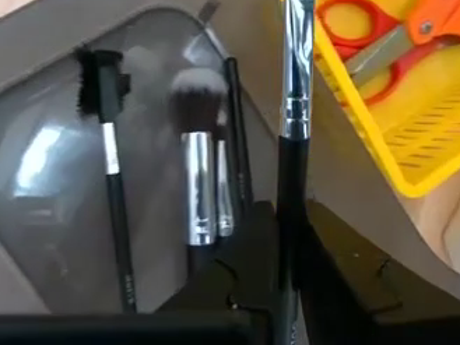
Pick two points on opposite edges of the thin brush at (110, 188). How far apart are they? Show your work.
Real size ≈ 8.8 cm
Edges: (100, 50), (116, 266)
Size in the image = √((116 - 100)² + (266 - 50)²) = 217 px
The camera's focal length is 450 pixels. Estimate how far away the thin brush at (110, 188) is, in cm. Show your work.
Distance from the camera = focal length × real size / size in the image = 450 × 8.8 / 217 = 18.2 cm
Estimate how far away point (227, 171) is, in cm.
19.5
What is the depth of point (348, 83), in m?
0.16
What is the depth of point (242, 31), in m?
0.19
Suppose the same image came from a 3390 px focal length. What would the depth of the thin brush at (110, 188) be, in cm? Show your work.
Distance from the camera = focal length × real size / size in the image = 3390 × 8.8 / 217 = 137.5 cm
